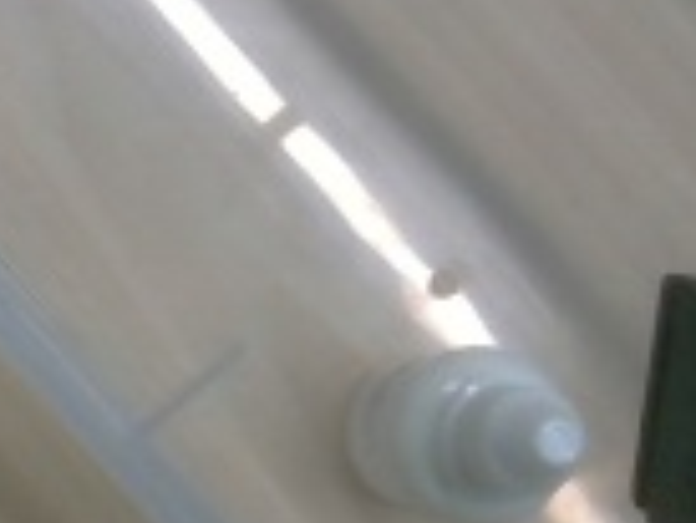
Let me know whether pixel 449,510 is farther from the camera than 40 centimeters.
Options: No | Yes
No
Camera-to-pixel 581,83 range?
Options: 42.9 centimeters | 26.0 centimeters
26.0 centimeters
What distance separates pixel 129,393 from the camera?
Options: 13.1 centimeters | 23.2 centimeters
23.2 centimeters
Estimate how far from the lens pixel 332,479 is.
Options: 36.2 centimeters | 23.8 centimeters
23.8 centimeters
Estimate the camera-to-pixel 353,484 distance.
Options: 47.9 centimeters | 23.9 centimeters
23.9 centimeters
